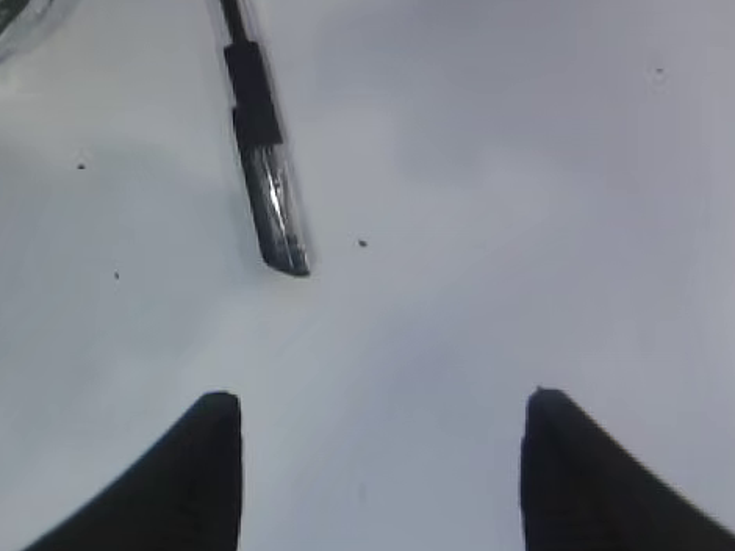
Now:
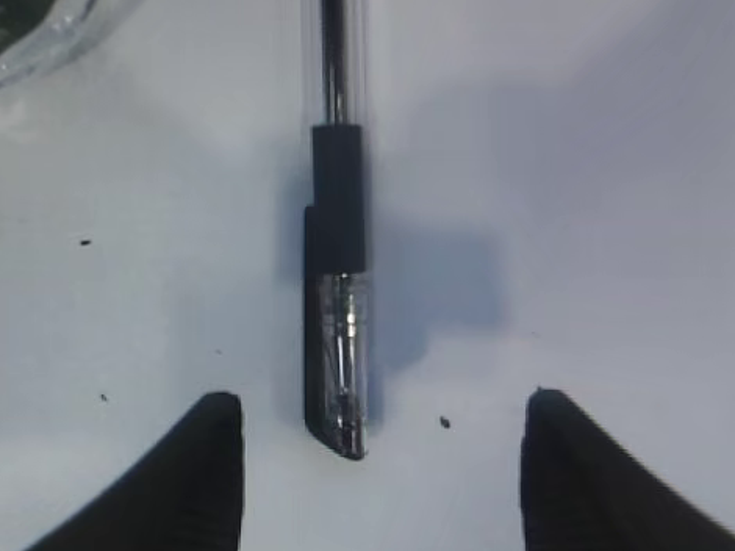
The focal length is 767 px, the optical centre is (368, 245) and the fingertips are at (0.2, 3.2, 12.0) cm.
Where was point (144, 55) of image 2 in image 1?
[95, 26]
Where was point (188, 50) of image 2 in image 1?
[125, 17]
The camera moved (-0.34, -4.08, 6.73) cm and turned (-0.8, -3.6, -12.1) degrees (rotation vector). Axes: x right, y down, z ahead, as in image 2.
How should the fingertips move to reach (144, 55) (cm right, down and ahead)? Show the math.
Match in image 1: (95, 26)
Lens distortion: small
With the camera's turn undone = (95, 26) rotated by (0.8, 3.6, 12.1) degrees = (199, -28)
Parallax in y = -28 - 55 = -83 px
Pixels from centre = -28 - 245 = -273 px
Depth = (focal length * move down - pixels from centre * move ahead) / parallax = (767 * (-4.08) - (-273) * 6.73) / (-83) = (-3129.36 - (-1837.29)) / (-83) = -1292.07 / (-83) = 15.6 cm
Right of the camera = (x - centre x) * depth / focal length = (144 - 368) * 15.6 / 767 = -4.6 cm
Down from the camera = (y - centre y) * depth / focal length = (55 - 245) * 15.6 / 767 = -3.9 cm
From the fingertips = (right, down, depth) - fingertips = (-4.6, -3.9, 15.6) - (0.2, 3.2, 12.0) = (-4.8, -7.1, 3.6) cm
Between the fingers? no
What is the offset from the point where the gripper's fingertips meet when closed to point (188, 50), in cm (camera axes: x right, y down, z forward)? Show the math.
Match in image 1: (125, 17)
Lens distortion: small
With the camera's turn undone = (125, 17) rotated by (0.8, 3.6, 12.1) degrees = (229, -31)
Parallax in y = -31 - 50 = -81 px
Pixels from centre = -31 - 245 = -276 px
Depth = (focal length * move down - pixels from centre * move ahead) / parallax = (767 * (-4.08) - (-276) * 6.73) / (-81) = (-3129.36 - (-1857.48)) / (-81) = -1271.88 / (-81) = 15.7 cm
Right of the camera = (x - centre x) * depth / focal length = (188 - 368) * 15.7 / 767 = -3.7 cm
Down from the camera = (y - centre y) * depth / focal length = (50 - 245) * 15.7 / 767 = -4.0 cm
From the fingertips = (right, down, depth) - fingertips = (-3.7, -4.0, 15.7) - (0.2, 3.2, 12.0) = (-3.9, -7.2, 3.7) cm
Between the fingers? no
